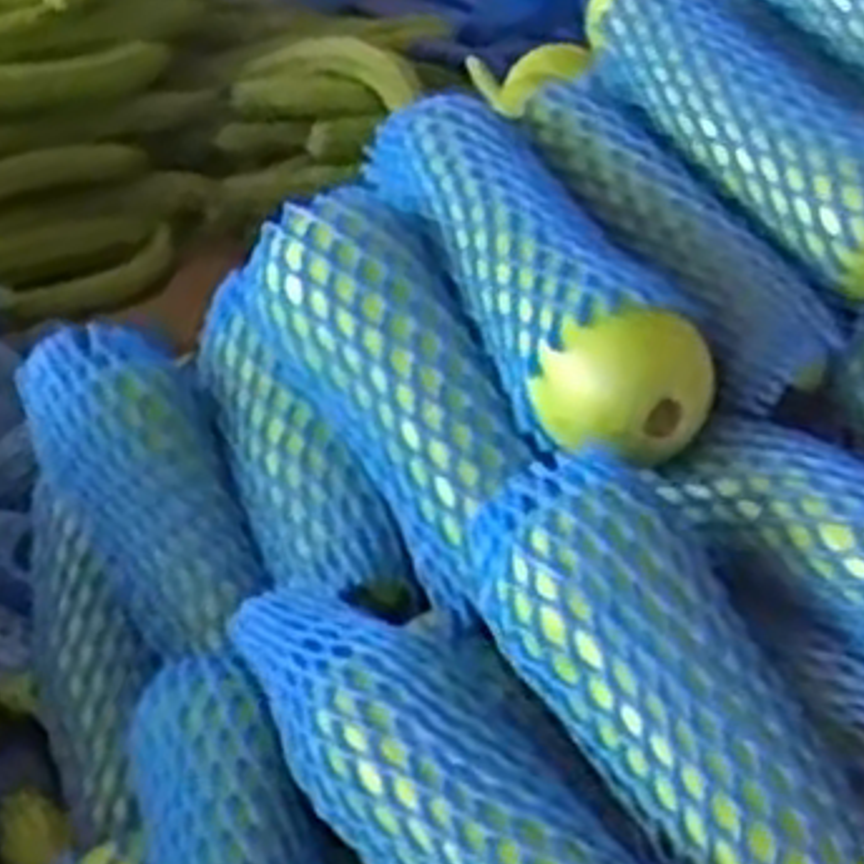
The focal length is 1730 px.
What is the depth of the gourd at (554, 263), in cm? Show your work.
Edge pixels: (430, 95), (662, 463)
True size ~ 20.8 cm
Size in the image = sqrt((662 - 430)**2 + (463 - 95)**2) = 435 px
Distance = focal length * true size / size in the image = 1730 * 20.8 / 435 = 82.7 cm
